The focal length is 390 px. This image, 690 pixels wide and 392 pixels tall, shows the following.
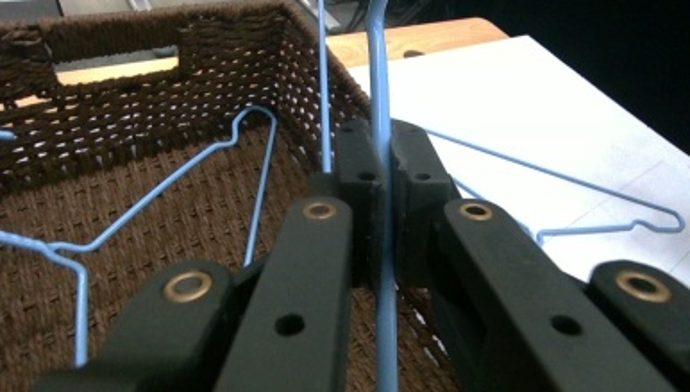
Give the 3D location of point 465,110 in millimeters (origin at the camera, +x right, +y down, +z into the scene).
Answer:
(154, -110, 491)

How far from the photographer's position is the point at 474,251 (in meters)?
0.068

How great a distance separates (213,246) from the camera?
29.3 cm

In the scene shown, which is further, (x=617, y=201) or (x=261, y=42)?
(x=617, y=201)

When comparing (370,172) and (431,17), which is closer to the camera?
(370,172)

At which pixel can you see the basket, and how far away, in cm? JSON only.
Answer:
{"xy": [151, 99], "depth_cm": 31.0}

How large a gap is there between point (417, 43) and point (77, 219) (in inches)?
20.34

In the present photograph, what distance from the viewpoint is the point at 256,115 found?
1.249 ft

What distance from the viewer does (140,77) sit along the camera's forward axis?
29.3cm

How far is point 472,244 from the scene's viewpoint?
0.228 ft

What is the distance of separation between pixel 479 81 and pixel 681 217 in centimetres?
29.7

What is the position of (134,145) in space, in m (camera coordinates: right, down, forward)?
(-0.178, -0.043, 0.330)

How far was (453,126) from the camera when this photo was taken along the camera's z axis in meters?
0.464

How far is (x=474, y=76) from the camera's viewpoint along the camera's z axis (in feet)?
1.802

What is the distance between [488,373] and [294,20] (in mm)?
310

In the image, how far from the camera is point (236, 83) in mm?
348

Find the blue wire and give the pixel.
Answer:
[381,81]

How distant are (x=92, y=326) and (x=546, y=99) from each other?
1.941 ft

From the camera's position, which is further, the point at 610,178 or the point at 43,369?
the point at 610,178
